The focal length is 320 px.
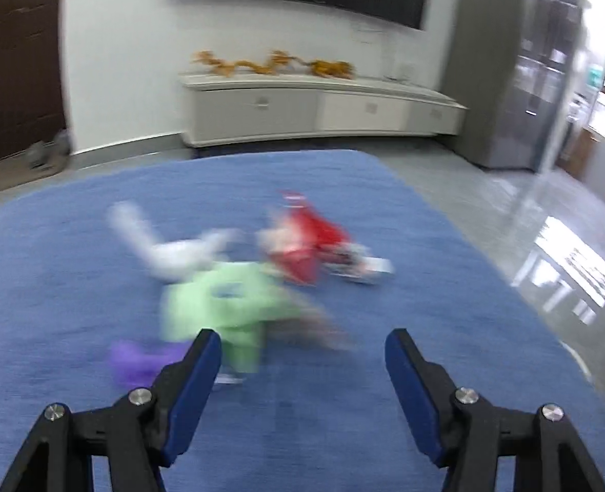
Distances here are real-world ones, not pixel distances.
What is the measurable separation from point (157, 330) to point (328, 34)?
178.0 centimetres

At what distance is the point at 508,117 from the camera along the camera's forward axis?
5.561ft

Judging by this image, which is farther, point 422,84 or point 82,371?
point 422,84

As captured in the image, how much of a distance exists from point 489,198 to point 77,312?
6.271 feet

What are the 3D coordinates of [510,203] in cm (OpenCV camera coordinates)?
(127.4, -26.6, 161.6)

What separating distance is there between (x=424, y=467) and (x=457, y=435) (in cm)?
12.6

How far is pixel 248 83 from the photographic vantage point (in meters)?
1.208

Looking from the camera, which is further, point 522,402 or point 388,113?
point 388,113

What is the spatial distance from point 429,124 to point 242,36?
4.211 ft

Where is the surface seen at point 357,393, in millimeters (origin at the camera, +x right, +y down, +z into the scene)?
(35, 95, 185)

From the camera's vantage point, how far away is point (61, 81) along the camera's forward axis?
1.306 metres

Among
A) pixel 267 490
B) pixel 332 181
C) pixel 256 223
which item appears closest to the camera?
pixel 267 490

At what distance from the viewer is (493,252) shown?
3.812ft

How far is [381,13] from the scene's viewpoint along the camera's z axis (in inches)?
55.86

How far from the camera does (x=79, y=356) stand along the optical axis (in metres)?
0.171

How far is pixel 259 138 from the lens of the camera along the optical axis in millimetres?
1412

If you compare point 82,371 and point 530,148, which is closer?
point 82,371

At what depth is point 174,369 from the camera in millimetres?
86

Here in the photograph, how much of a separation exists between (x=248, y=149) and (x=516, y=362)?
1.519 metres

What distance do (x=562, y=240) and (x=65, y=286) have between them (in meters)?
2.098

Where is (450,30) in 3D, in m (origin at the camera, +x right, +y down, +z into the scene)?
(1.082, -1.591, 1.721)

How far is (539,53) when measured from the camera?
140.2 centimetres

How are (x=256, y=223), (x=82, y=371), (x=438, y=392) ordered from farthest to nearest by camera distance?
1. (x=256, y=223)
2. (x=82, y=371)
3. (x=438, y=392)
